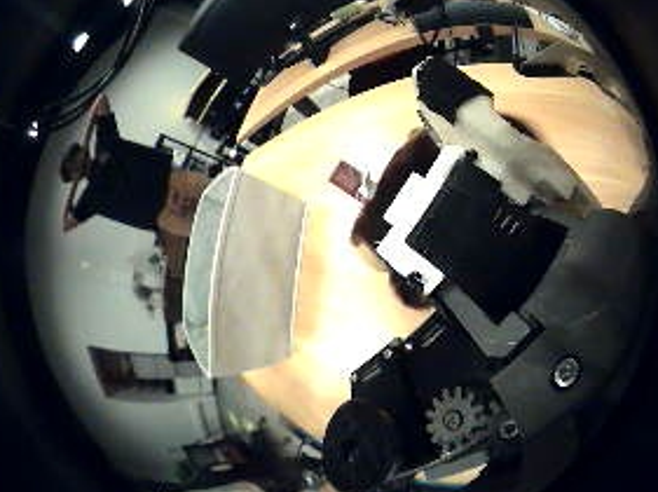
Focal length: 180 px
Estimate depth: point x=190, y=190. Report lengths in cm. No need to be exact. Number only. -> 86
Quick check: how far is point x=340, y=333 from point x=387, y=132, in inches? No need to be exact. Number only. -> 14
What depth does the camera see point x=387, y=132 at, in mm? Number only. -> 269
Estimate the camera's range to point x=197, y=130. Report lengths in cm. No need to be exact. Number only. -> 201
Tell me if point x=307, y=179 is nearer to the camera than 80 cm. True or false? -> true
